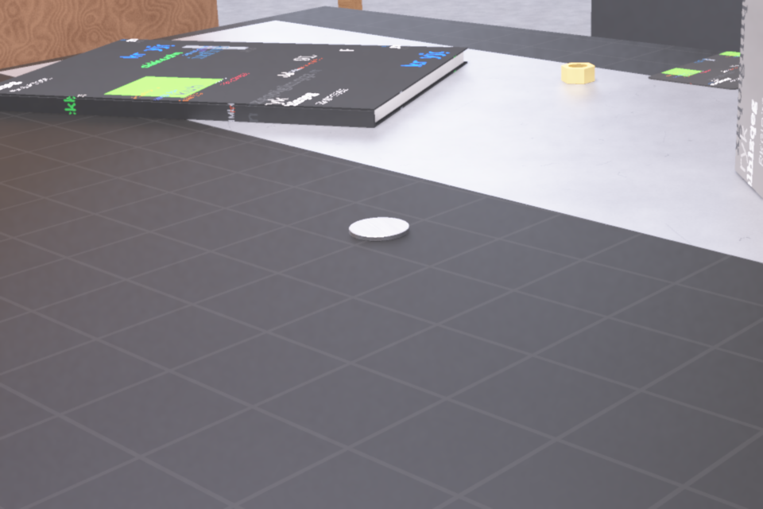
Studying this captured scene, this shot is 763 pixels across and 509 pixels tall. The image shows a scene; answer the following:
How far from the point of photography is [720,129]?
61.8 cm

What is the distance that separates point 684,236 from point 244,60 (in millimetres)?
372

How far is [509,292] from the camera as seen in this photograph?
433mm

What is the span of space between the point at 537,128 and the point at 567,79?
0.099 metres

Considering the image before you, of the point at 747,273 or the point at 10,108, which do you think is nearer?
the point at 747,273

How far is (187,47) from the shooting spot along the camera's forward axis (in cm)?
82.6

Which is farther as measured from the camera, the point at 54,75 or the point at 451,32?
the point at 451,32

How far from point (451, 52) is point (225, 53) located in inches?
5.39

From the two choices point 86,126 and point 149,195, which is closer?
point 149,195

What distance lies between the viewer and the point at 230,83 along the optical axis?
0.719 metres

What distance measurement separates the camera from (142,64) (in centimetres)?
77.8

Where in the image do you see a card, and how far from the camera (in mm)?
(706,72), 731 mm

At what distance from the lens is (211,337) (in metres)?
0.408

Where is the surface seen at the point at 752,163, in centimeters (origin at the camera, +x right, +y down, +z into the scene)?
(14.6, -3.6, 52.5)

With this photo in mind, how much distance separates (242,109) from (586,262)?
0.872 ft

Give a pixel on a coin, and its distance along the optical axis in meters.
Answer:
(379, 229), 0.494 meters

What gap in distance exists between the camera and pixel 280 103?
0.666m

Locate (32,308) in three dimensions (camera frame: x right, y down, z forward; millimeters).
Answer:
(-115, 18, 438)

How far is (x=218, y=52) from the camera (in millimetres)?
806
